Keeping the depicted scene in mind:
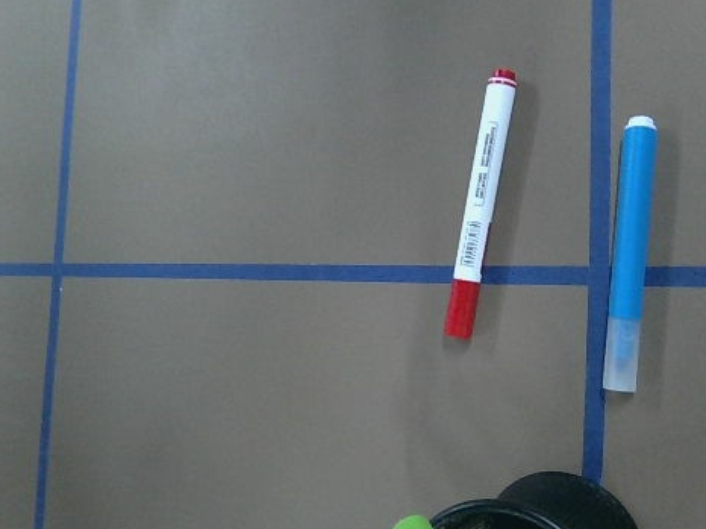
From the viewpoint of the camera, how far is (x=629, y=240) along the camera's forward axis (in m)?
0.328

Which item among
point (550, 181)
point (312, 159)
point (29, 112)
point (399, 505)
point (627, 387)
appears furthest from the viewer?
point (29, 112)

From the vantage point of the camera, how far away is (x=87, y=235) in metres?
0.535

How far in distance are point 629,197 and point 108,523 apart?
0.408 m

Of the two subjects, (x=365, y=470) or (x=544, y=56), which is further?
(x=365, y=470)

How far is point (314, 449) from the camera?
41.9 cm

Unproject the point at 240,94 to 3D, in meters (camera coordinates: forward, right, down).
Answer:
(0.476, -0.074, -0.112)

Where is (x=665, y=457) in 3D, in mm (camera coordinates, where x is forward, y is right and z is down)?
(321, 149, 92)

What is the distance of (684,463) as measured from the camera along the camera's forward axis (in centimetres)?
31.7

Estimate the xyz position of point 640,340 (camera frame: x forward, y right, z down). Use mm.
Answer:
(332, 141, 37)

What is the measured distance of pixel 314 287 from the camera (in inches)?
16.96

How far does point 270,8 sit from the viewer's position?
1.541 feet

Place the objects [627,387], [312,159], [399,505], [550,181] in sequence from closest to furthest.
[627,387]
[550,181]
[399,505]
[312,159]

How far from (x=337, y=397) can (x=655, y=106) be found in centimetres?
23.6

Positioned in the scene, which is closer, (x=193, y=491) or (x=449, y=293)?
(x=449, y=293)

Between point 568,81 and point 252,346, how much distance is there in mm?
247

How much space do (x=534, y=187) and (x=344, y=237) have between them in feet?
0.387

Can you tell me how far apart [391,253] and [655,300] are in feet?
0.485

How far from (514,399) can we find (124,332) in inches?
11.27

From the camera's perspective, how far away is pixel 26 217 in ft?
1.875

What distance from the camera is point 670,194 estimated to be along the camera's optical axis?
1.093 ft

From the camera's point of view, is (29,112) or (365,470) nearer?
(365,470)

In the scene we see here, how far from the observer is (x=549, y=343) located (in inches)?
13.99
